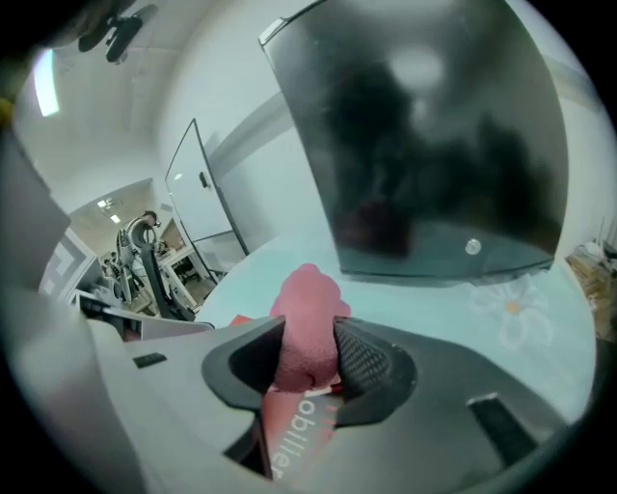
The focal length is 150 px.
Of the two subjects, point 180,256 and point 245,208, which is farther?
point 180,256

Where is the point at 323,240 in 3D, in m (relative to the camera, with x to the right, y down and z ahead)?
(0.044, -0.014, 0.488)

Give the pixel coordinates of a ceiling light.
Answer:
(43, 82)

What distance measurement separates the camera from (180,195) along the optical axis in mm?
1158

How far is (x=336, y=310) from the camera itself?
0.345 ft

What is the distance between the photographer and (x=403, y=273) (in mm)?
192

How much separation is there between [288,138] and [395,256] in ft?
2.965

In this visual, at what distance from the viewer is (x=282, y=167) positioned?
2.852ft

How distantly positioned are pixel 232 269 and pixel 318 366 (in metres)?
0.537

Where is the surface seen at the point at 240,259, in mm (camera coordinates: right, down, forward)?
(-853, 173, 1678)

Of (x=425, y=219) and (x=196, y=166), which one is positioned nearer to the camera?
(x=425, y=219)

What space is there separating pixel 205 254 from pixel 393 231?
281.1 centimetres

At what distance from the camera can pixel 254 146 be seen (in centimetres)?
87.3

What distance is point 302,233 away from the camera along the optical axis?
655 mm

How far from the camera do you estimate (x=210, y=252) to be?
81.21 inches

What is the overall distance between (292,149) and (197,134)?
0.684 m

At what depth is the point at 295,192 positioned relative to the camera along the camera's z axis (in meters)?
0.919
